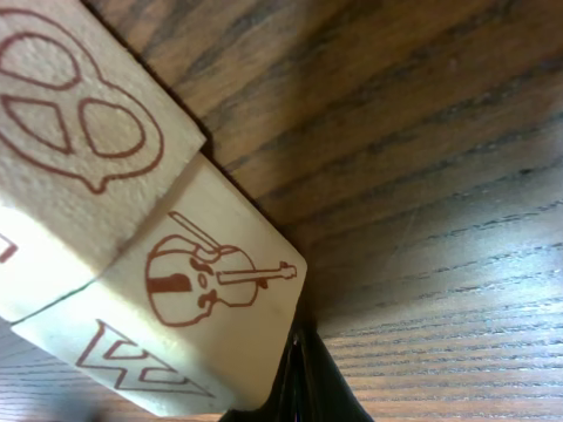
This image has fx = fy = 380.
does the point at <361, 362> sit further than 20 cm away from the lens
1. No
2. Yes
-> 1
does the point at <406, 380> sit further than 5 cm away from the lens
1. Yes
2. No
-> 1
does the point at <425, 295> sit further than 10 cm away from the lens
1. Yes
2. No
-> 2
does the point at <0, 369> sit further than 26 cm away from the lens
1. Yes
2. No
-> 2
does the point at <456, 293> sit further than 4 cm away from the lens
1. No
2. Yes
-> 2
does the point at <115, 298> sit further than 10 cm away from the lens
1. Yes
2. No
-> 2
